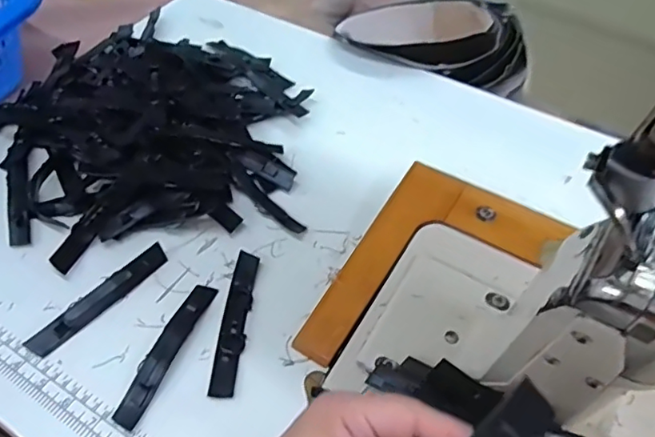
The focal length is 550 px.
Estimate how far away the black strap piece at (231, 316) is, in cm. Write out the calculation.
Opposite edges: (249, 253), (220, 398)
Real size ≈ 11.3 cm
Size in the image = sqrt((249 - 220)^2 + (398 - 253)^2) = 148 px
Distance from the camera = focal length * real size / size in the image = 550 * 11.3 / 148 = 42.0 cm
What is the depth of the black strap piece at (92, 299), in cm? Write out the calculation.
Opposite edges: (30, 352), (163, 250)
Real size ≈ 13.0 cm
Size in the image = sqrt((163 - 30)^2 + (352 - 250)^2) = 168 px
Distance from the camera = focal length * real size / size in the image = 550 * 13.0 / 168 = 42.6 cm
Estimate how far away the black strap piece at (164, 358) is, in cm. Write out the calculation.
Opposite edges: (205, 285), (119, 426)
Real size ≈ 12.0 cm
Size in the image = sqrt((205 - 119)^2 + (426 - 285)^2) = 165 px
Distance from the camera = focal length * real size / size in the image = 550 * 12.0 / 165 = 40.0 cm
